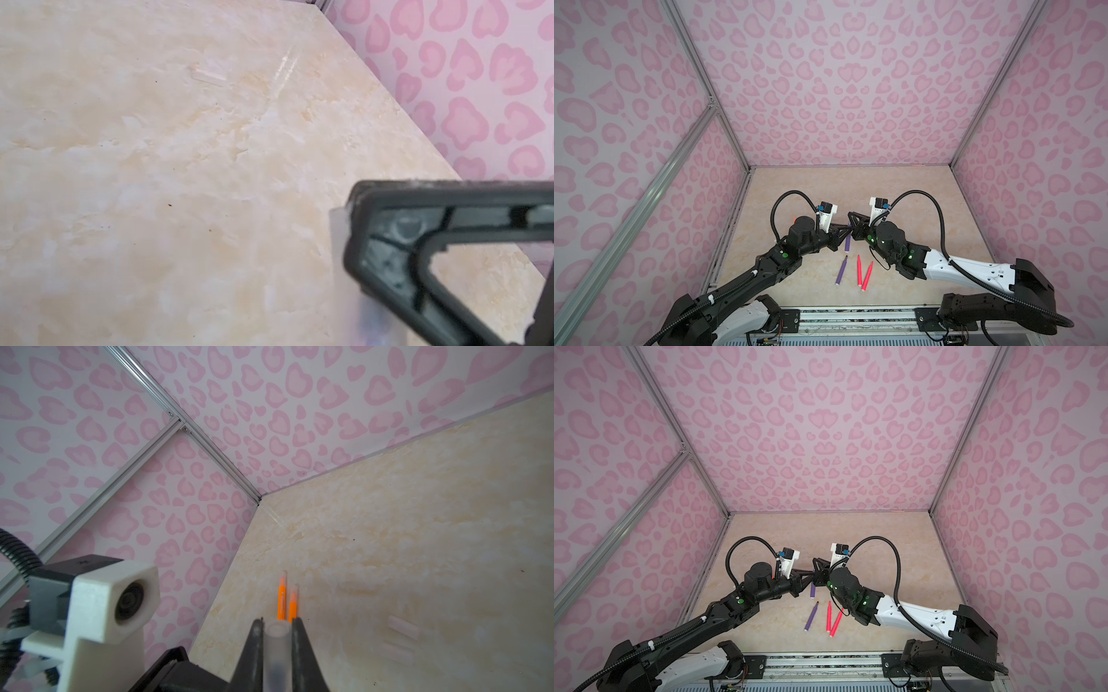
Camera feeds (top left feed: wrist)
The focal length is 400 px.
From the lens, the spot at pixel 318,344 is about 34 cm away.
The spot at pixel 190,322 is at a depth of 32 cm.
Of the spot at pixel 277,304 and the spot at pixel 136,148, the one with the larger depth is the spot at pixel 136,148.
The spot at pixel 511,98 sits 60 cm from the camera.
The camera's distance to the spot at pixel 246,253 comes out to 38 cm.
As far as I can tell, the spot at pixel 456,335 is 7 cm from the camera.
